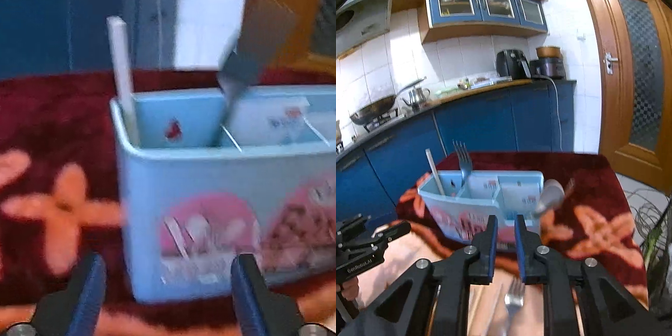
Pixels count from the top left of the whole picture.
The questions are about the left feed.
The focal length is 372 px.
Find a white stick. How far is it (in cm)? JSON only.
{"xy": [123, 74], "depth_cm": 18.9}
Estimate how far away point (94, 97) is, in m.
0.414
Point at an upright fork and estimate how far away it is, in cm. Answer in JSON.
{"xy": [257, 43], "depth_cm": 19.2}
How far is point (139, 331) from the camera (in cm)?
20.0
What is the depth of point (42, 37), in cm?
82.2
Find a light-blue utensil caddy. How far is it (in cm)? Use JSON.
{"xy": [252, 199], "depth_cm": 18.2}
